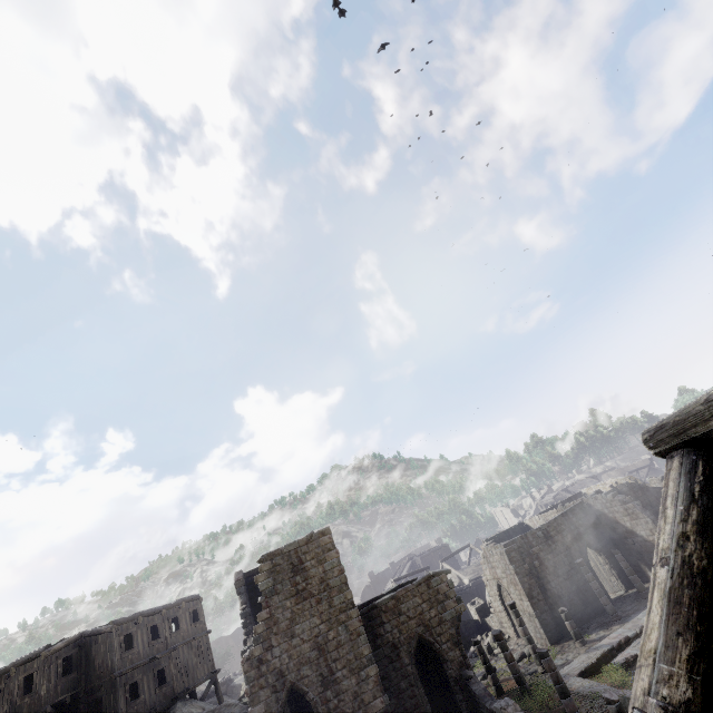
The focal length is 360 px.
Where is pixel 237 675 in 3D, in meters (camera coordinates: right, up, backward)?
(-15.19, -40.88, -45.66)

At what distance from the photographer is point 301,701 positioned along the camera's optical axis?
20.7 meters

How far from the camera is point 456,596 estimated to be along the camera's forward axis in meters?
20.9

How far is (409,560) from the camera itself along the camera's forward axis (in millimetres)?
61781

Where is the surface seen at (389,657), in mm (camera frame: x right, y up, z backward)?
(1739, -15942, -18859)

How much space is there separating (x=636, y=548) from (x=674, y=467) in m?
34.8

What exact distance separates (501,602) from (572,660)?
27.9 ft

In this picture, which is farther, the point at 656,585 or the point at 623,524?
the point at 623,524

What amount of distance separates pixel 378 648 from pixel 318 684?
3578 mm

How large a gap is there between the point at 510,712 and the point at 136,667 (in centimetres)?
2316

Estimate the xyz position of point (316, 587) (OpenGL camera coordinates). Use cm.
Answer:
(-213, -1243, -1917)

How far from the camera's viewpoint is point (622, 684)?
716 inches

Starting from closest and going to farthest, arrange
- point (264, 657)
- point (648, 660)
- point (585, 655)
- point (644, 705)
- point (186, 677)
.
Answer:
point (644, 705), point (648, 660), point (264, 657), point (585, 655), point (186, 677)

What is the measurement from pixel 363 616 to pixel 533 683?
36.6ft

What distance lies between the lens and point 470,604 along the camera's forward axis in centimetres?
3553

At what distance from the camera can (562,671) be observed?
21.1 m

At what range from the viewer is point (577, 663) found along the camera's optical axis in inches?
834

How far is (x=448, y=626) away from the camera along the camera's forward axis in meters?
20.0

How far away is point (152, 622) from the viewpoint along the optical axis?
85.8 ft

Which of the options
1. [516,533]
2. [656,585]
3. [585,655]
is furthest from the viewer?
[516,533]

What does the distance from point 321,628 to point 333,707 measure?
3.05 m

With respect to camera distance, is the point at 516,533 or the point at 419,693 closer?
the point at 419,693
